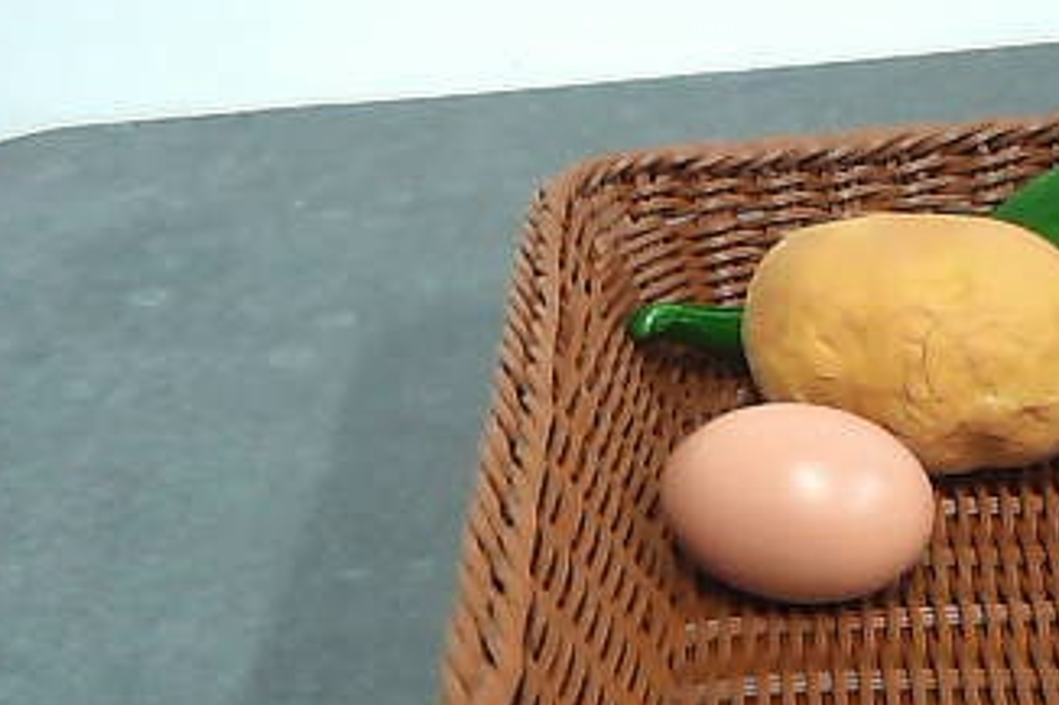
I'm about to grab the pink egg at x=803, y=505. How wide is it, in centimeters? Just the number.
5.9
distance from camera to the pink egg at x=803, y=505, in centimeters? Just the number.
30.8
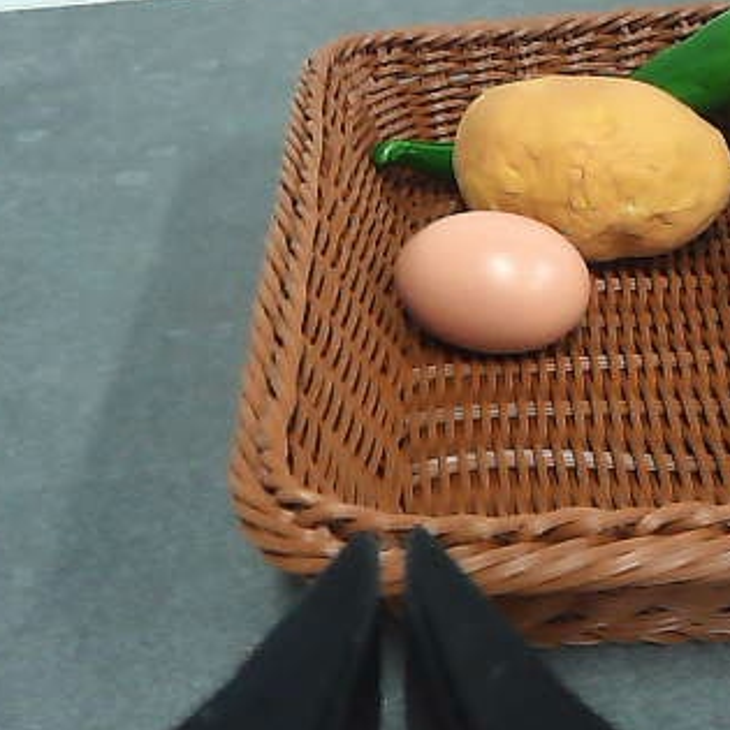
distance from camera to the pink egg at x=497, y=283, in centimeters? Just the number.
30.8
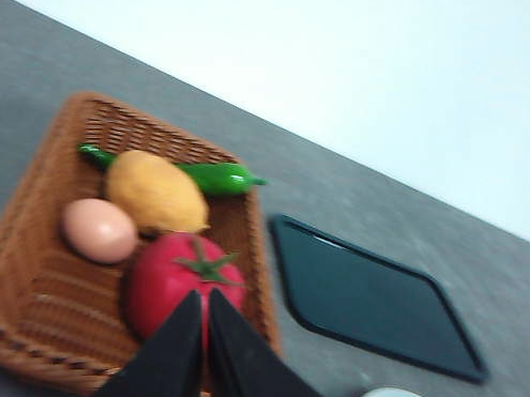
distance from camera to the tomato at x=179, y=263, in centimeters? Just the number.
31.8
